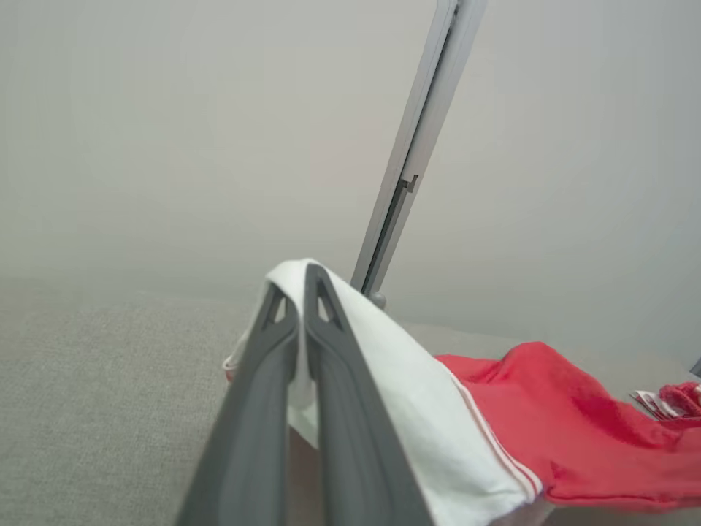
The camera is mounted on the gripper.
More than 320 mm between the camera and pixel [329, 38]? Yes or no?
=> Yes.
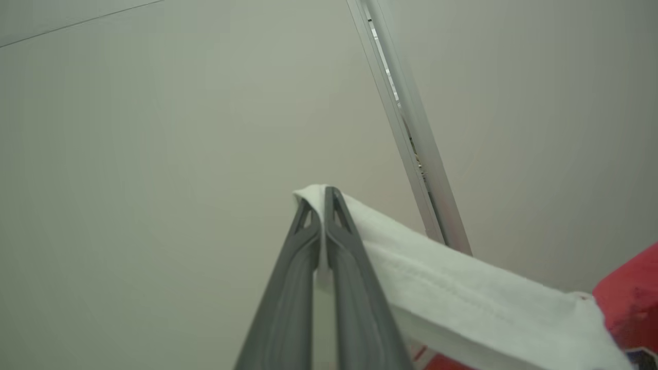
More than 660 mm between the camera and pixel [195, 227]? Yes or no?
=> No.
